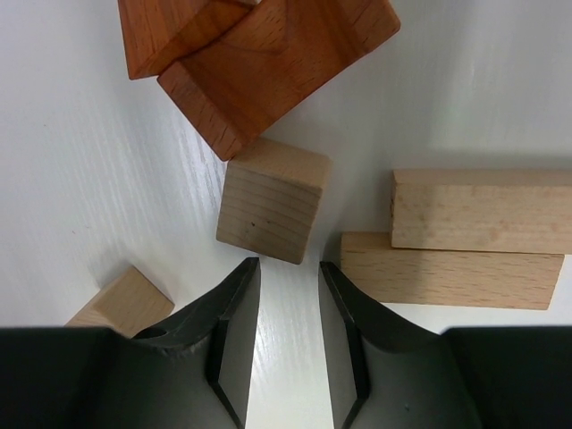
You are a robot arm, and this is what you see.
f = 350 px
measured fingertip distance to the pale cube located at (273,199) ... 50mm.
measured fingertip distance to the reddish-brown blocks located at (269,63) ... 81mm.
